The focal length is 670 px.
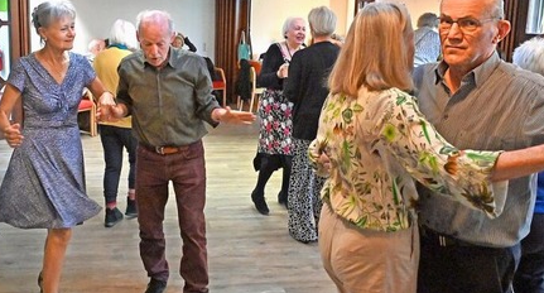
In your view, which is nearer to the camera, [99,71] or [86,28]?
[99,71]

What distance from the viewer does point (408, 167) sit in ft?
5.70

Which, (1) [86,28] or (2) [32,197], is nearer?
(2) [32,197]

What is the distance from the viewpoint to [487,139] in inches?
71.8

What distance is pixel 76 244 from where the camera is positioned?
4.26 metres

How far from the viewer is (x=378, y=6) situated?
1867 millimetres

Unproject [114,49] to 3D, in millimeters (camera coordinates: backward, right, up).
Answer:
(-4670, -1115, 683)

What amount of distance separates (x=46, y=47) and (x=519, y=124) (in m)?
2.02

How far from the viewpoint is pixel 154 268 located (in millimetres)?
3373

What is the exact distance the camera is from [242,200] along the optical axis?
5.47 meters

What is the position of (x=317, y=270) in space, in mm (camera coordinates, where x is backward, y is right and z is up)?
(-3968, 267, -734)

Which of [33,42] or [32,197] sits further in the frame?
[33,42]

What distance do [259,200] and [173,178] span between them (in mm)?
2087

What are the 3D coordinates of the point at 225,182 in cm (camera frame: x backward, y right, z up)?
(-605, -42, -33)

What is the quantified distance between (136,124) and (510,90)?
181cm

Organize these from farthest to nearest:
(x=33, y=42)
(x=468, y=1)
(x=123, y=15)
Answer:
(x=123, y=15), (x=33, y=42), (x=468, y=1)

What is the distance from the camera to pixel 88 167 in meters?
6.39

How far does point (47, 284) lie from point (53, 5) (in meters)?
1.25

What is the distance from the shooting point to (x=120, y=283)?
366 centimetres

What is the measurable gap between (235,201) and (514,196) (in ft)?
12.1

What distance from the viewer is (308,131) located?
14.2 feet

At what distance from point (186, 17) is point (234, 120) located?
821cm

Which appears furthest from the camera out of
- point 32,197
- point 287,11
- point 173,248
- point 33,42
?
point 287,11
